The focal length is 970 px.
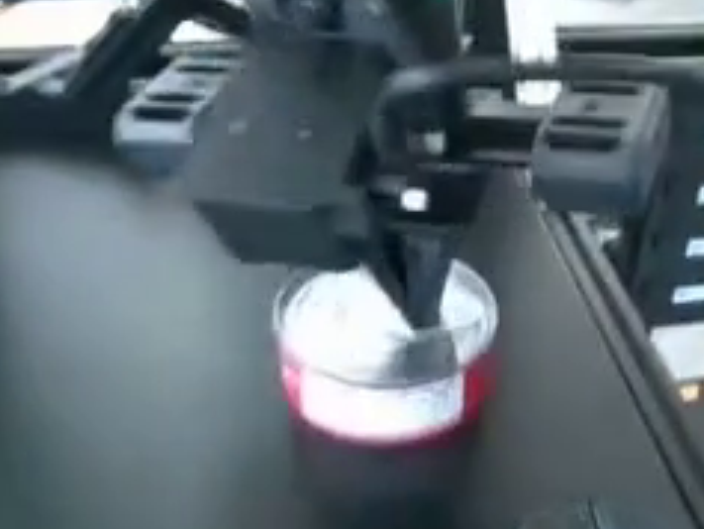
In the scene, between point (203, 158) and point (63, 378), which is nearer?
point (203, 158)

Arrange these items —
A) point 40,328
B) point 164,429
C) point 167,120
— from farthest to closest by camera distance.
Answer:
point 40,328 → point 164,429 → point 167,120

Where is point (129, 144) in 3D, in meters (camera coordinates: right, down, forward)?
(-0.069, -0.037, 0.331)

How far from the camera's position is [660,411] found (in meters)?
0.376

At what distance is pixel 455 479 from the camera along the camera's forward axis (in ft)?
1.153

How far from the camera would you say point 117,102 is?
1.858 feet

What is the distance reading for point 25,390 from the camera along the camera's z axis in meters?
0.399

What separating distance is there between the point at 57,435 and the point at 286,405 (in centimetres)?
8.5

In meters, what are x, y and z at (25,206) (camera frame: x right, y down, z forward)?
(-0.155, -0.026, 0.504)

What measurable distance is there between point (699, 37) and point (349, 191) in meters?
0.470

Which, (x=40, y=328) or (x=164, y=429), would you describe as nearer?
(x=164, y=429)

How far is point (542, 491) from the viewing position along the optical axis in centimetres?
34.5

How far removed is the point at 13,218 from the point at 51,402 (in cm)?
13.6

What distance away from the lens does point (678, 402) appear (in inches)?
14.91

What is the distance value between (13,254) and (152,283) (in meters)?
0.069

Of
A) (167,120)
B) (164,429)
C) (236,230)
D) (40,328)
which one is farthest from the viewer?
(40,328)

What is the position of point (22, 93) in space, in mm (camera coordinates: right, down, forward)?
(-171, -88, 558)

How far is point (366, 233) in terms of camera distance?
26.0cm

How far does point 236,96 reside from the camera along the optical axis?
10.85 inches

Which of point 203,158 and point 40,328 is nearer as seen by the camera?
point 203,158

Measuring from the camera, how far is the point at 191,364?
407 mm

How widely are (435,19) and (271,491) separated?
0.174 m

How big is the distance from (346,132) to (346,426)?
0.143 metres
